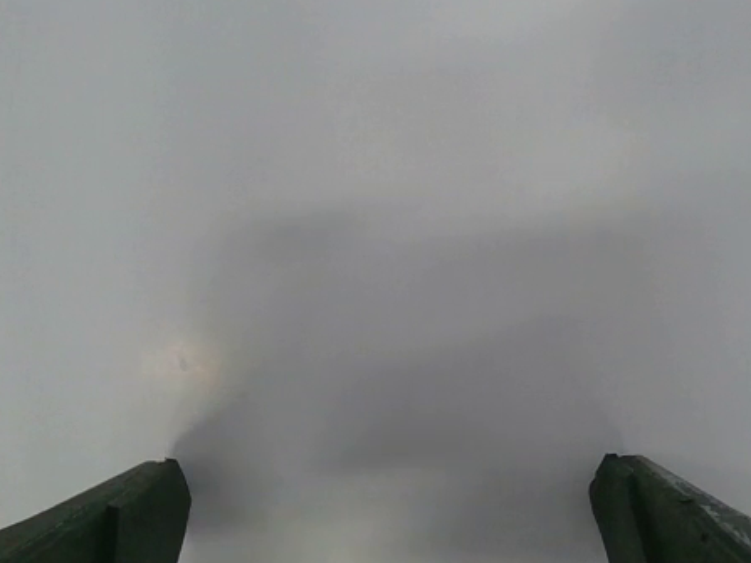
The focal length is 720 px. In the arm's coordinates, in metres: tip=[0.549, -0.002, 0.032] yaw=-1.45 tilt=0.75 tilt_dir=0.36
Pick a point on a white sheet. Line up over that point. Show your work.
White sheet: pixel (383, 226)
Spot straight below the gripper: (408, 459)
Error right in the picture: about -0.005 m
Error up in the picture: about 0.050 m
Picture right, in the arm's axes = (cos(yaw), sin(yaw)) = (cos(-1.45), sin(-1.45)) = (0.121, -0.993)
Picture up, in the arm's axes = (-sin(yaw), cos(yaw)) = (0.993, 0.121)
Move = error right * picture right + error up * picture up = -0.005 * (0.121, -0.993) + 0.050 * (0.993, 0.121) = (0.049, 0.011) m
New position = tip + move = (0.549, -0.002) + (0.049, 0.011) = (0.598, 0.009) m
Distance to move = sqrt(0.049^2 + 0.011^2) = 0.050 m
Lined up already (within 0.02 m)? 0.050 >= 0.02, so no
